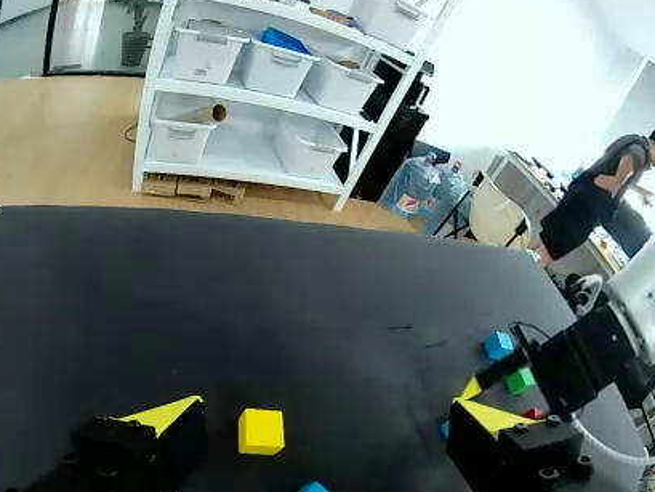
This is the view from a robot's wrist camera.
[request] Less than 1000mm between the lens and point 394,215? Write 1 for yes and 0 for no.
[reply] 0
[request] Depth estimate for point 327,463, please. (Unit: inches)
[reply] I'd estimate 10in.
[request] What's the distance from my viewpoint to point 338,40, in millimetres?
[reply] Roughly 1658mm from the viewpoint.
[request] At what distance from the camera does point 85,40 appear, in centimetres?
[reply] The camera is 203cm from point 85,40.
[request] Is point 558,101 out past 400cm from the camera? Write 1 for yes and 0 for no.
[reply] 0
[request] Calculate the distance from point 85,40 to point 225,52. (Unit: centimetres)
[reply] Approximately 226cm.
